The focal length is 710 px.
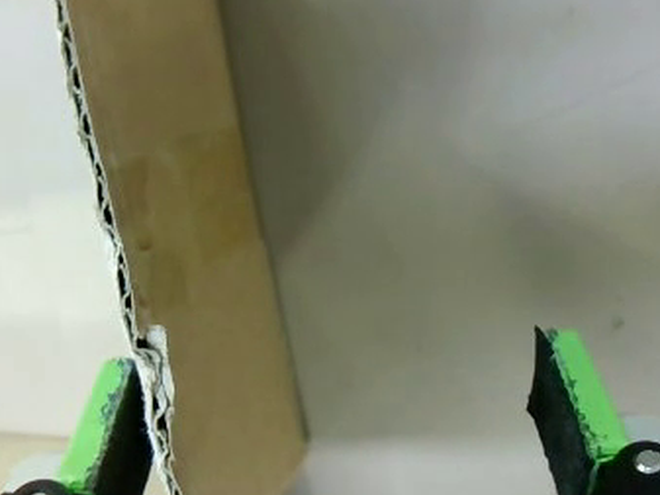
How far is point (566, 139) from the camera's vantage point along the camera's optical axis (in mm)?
256

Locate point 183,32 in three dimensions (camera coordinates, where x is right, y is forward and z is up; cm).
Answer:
(-5.5, 25.6, 8.0)

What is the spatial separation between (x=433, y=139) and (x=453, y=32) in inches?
1.67

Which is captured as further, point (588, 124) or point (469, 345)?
point (469, 345)

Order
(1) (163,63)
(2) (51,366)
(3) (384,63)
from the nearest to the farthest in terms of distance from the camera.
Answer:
(1) (163,63) < (3) (384,63) < (2) (51,366)

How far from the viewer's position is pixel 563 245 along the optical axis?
0.874 feet

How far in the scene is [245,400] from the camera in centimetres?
27.1

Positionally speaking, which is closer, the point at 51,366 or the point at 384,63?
the point at 384,63

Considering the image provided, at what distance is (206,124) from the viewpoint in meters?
0.266

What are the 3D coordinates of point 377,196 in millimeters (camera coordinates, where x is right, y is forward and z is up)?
(19, 287, 20)

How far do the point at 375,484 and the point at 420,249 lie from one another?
11.7 cm

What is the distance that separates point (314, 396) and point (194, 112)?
140mm

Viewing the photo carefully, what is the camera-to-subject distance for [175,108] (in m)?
0.244

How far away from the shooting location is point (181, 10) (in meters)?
0.256

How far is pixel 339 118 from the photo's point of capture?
11.17 inches

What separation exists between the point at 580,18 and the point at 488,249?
96 mm

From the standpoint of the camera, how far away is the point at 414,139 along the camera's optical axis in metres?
0.276

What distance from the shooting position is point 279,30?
0.929ft

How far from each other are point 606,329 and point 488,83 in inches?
4.23

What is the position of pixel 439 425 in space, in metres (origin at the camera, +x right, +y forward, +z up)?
(0.048, 0.303, -0.078)

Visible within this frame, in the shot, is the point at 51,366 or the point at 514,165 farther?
the point at 51,366

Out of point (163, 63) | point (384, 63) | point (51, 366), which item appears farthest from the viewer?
point (51, 366)

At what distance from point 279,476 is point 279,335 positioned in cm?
6.1
